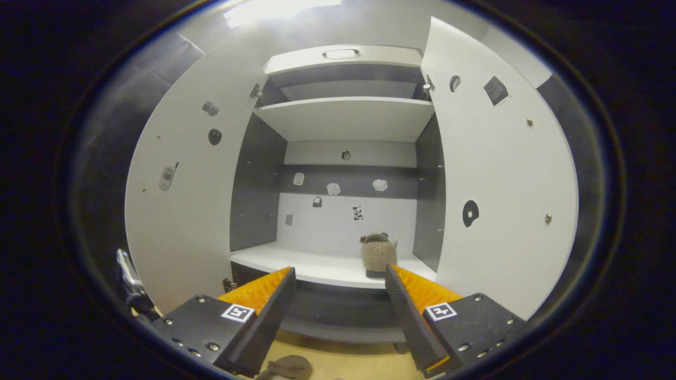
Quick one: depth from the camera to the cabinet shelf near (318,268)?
36.6 cm

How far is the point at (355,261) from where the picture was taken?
44.3 cm

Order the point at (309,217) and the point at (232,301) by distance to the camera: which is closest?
the point at (232,301)

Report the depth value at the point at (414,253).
51.3 cm

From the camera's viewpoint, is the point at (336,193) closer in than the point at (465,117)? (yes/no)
no

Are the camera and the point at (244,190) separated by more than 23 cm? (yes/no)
yes

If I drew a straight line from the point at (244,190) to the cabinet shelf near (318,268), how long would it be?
29.8 cm

